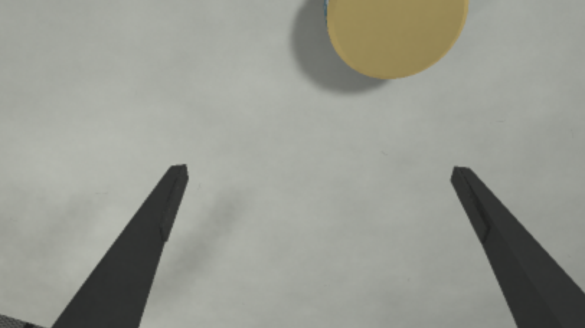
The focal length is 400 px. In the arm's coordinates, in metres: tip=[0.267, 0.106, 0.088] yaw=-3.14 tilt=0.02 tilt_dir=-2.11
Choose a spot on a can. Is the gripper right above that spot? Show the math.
Can: pixel (395, 6)
Going straight down, the gripper lands at: (307, 36)
Gap right in the image ≈ 0.049 m
Gap up in the image ≈ 0.032 m
Image right, in the arm's axes = (cos(yaw), sin(yaw)) = (cos(-3.14), sin(-3.14)) = (-1.000, -0.002)
Image up, in the arm's axes = (-sin(yaw), cos(yaw)) = (0.002, -1.000)
Move = gap right × image right + gap up × image up = 0.049 × (-1.000, -0.002) + 0.032 × (0.002, -1.000) = (-0.049, -0.032) m
New position = tip + move = (0.267, 0.106) + (-0.049, -0.032) = (0.218, 0.074) m
Distance to move = √((-0.049)² + (-0.032)²) = 0.059 m
Lined up (within 0.02 m)? 0.059 ≥ 0.02, so no
